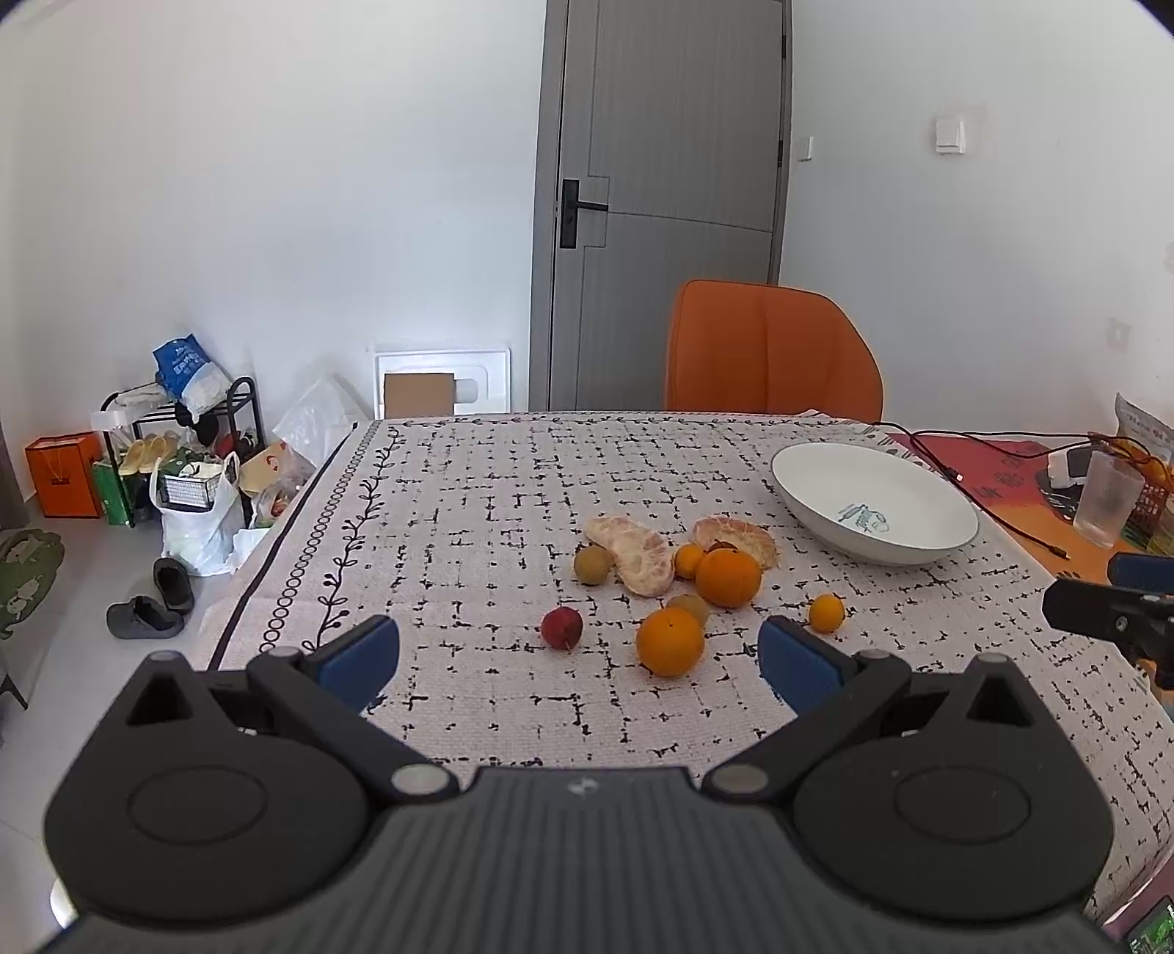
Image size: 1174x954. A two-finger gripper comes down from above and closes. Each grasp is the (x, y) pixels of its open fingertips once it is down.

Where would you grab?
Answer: [[794, 610], [855, 633]]

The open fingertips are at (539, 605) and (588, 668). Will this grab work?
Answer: Yes

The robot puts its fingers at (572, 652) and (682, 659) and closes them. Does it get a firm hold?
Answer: No

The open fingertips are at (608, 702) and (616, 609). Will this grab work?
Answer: No

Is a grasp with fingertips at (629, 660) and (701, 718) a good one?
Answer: No

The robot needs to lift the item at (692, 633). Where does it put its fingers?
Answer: [[617, 644], [718, 663]]

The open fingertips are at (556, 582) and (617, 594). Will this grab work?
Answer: No

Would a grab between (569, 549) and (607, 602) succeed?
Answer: Yes

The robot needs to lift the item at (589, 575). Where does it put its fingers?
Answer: [[564, 554], [625, 593]]

